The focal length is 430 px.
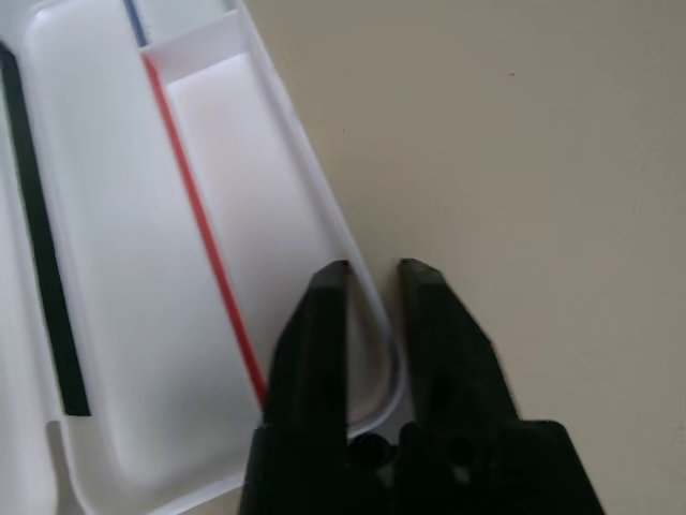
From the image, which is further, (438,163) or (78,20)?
(78,20)

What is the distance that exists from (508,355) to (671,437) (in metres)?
0.042

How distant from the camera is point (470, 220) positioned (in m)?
0.122

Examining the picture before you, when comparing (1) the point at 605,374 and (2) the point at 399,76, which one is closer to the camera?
(1) the point at 605,374

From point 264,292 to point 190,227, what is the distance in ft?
0.099

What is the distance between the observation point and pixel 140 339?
4.66 inches

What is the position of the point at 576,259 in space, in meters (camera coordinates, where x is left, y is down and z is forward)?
(-0.065, 0.000, 0.118)

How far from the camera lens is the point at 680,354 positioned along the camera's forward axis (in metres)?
0.109

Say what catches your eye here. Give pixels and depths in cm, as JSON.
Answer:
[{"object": "thin black pen", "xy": [42, 259], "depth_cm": 12.8}]

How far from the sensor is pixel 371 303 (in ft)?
0.375

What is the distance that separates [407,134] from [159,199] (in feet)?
0.260

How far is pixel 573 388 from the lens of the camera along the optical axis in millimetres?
108

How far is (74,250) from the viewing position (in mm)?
128

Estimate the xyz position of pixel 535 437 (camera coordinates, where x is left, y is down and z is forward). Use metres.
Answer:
(-0.029, 0.027, 0.063)

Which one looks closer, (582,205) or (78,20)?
(582,205)

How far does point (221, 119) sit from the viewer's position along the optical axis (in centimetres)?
13.5

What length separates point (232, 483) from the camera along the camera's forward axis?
0.345 feet

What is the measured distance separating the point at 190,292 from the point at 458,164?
8.8 centimetres
